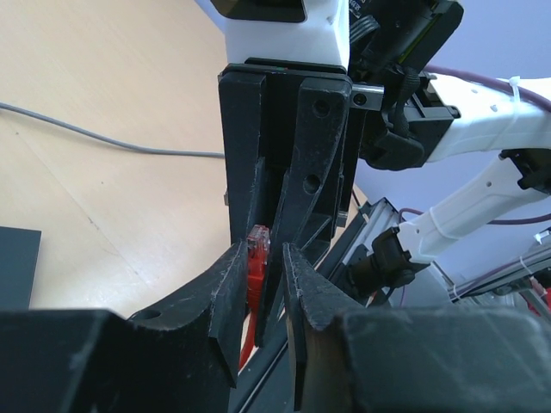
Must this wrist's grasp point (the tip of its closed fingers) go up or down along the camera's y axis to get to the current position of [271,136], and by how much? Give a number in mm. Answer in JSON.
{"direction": "up", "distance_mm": 51}

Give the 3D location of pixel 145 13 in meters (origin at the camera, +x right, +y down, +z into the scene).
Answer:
(-0.272, -0.406, 0.684)

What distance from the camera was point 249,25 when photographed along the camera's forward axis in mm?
151

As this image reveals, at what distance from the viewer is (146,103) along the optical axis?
1.811ft

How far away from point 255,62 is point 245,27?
0.01m

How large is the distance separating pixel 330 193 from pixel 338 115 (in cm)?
4.9

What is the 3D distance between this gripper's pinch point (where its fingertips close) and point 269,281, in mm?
16

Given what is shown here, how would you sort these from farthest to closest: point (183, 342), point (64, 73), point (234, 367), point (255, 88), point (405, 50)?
point (64, 73)
point (405, 50)
point (255, 88)
point (234, 367)
point (183, 342)

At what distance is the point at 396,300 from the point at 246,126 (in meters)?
0.65

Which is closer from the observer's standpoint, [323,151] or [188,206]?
[323,151]

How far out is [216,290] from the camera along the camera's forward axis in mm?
93

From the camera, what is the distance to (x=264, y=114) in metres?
0.15

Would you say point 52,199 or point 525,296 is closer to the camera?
point 52,199

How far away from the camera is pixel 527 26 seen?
0.59m

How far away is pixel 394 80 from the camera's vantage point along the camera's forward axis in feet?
0.72

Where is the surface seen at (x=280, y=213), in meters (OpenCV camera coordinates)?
(0.001, 0.001, 0.156)

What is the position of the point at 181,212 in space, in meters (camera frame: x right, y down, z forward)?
(-0.138, 0.001, 0.482)

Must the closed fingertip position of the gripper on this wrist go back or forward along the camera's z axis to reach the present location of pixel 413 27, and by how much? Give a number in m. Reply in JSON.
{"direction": "forward", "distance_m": 0.035}

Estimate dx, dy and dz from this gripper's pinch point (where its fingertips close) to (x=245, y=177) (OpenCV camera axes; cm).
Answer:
(-0.9, -3.2, 0.8)

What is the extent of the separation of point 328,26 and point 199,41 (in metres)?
0.71

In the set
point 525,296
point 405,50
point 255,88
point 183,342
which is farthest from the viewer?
point 525,296

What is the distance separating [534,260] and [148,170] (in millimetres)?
789

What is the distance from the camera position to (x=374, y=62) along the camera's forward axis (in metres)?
0.20

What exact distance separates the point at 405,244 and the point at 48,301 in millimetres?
475

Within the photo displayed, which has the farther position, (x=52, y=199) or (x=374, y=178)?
(x=374, y=178)

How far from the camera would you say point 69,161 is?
41.7 cm

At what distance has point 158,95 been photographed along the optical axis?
580 millimetres
